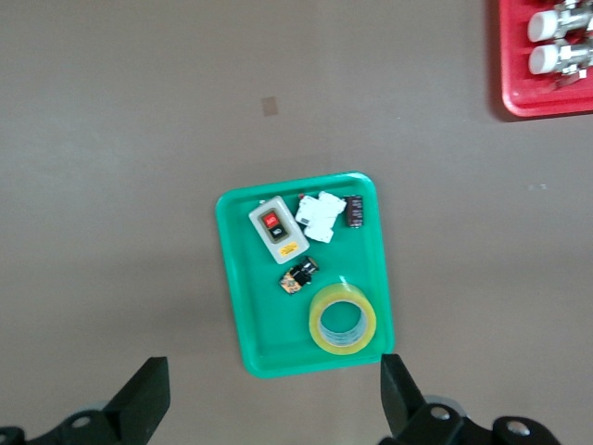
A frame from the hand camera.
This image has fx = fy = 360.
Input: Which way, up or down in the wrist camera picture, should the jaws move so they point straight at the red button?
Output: up
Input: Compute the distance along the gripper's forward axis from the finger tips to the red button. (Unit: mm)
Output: 404 mm
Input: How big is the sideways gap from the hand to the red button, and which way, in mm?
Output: left 35 mm
